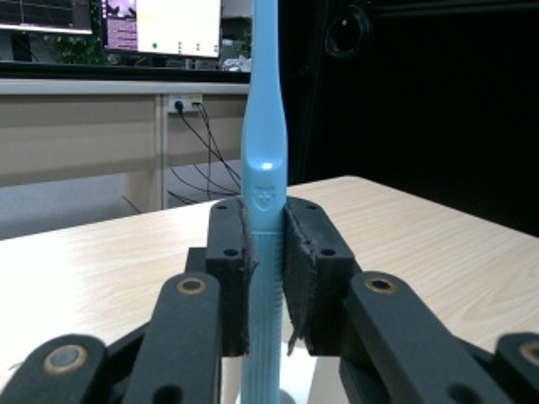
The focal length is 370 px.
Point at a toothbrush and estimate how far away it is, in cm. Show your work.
Pixel: (265, 152)
Edges: (245, 202), (285, 202)
Size in the image = 285 − 245 = 40 px
Actual size ≈ 1.1 cm
Distance = focal length × actual size / size in the image = 370 × 1.1 / 40 = 10.2 cm
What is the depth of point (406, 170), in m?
1.19
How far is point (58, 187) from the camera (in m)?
1.86
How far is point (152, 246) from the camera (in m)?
0.41
